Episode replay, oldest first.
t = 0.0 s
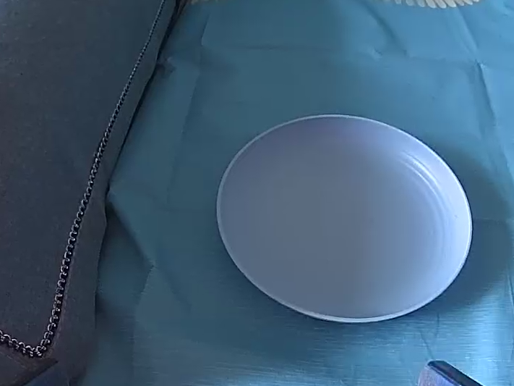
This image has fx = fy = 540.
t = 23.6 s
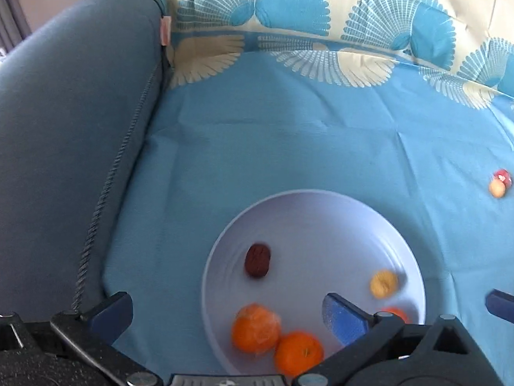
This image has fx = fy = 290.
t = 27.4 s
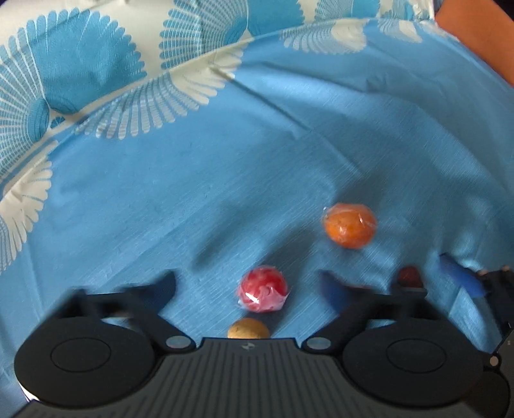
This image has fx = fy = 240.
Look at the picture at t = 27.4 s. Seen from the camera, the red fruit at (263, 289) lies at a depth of 13.7 cm.
